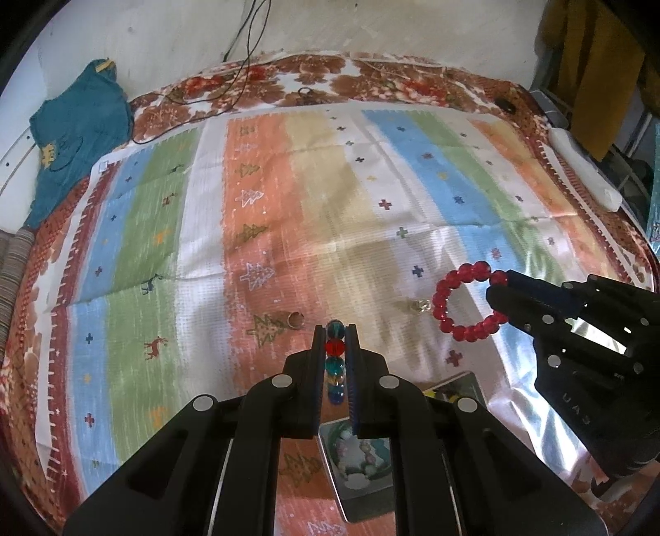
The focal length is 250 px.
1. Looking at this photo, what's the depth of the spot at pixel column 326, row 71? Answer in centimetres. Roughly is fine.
Looks like 59 cm.
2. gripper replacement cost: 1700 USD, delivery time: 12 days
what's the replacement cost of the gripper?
1700 USD
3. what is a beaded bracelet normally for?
It's worn around the wrist as jewellery.
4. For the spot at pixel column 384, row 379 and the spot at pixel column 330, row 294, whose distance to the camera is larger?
The spot at pixel column 330, row 294.
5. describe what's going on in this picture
Black robot grippers are handling beaded bracelets over a striped cloth, with a small clear-topped case lying near the front.
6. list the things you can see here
Two beaded bracelets, a clear-topped case, a ring, a striped cloth over a floral one, a teal cloth, a cable and black gripper arms.
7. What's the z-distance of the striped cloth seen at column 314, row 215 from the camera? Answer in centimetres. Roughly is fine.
I'd estimate 34 cm.
